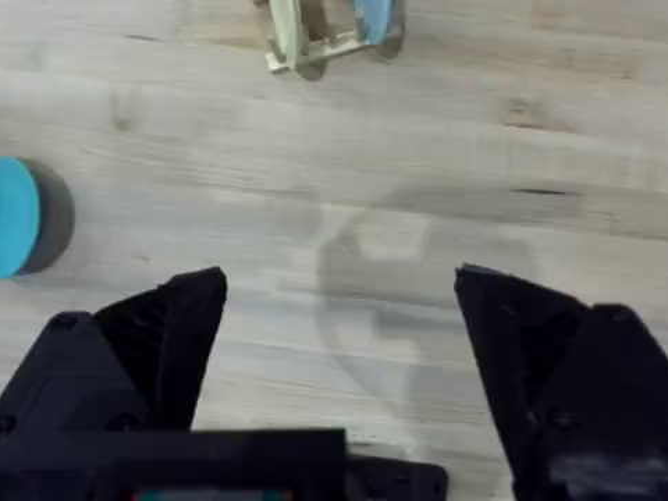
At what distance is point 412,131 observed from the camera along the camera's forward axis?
1.581ft

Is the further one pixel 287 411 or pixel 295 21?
pixel 287 411

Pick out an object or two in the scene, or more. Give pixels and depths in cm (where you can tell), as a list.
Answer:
- turquoise plate [0,216]: 47.8 cm
- rack [302,41]

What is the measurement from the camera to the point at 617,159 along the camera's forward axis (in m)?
0.476

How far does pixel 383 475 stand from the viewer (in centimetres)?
49.7

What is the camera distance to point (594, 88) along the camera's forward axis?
1.552ft

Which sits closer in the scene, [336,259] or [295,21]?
[295,21]

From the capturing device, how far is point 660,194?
0.477 metres

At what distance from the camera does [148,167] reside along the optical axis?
1.620 ft

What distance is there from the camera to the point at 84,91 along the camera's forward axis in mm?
491

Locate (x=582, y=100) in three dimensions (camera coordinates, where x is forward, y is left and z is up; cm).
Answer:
(47.4, -23.3, 14.1)

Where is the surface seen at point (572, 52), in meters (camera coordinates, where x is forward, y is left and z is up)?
(0.472, -0.223, 0.186)

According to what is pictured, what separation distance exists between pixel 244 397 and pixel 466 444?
0.223 metres

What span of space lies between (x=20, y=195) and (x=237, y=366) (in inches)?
10.05

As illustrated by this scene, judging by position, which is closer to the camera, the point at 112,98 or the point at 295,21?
the point at 295,21

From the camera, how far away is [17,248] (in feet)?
1.520

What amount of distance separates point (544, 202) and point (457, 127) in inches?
4.32

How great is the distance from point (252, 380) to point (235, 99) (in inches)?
10.78
